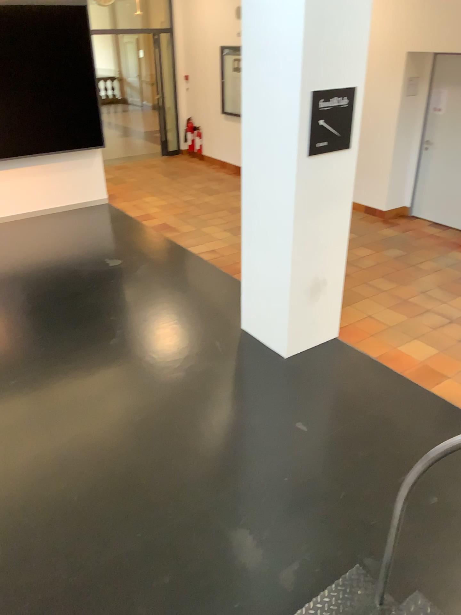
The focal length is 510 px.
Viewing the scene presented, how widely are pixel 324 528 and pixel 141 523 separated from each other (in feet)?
3.17

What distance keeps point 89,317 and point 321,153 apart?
8.35ft

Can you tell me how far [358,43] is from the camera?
10.7 ft

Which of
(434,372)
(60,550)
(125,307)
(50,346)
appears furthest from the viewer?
(125,307)

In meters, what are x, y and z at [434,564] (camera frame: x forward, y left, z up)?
(2.51, -1.01, -1.29)

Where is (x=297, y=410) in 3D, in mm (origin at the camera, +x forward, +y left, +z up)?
(3535, -472, -761)

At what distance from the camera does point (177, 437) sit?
3.31 m

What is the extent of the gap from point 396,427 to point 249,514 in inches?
46.7

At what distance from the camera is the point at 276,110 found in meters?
3.43

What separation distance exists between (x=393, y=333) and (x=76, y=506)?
9.49ft

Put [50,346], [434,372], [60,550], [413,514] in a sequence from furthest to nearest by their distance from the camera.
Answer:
[50,346] > [434,372] > [413,514] > [60,550]

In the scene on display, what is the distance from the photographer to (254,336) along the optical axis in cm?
437

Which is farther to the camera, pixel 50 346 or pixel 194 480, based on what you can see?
pixel 50 346

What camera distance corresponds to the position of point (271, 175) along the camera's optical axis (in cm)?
366

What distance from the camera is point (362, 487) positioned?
2920 millimetres

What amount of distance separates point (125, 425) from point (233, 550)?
118cm

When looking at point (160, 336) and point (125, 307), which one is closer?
point (160, 336)

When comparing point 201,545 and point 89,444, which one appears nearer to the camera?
point 201,545

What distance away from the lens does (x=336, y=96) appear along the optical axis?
132 inches

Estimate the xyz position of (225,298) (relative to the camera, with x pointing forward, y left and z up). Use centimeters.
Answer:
(499, 4, 3)

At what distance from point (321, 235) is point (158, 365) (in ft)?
5.30

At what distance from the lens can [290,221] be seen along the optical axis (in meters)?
3.59

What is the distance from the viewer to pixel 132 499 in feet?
9.39
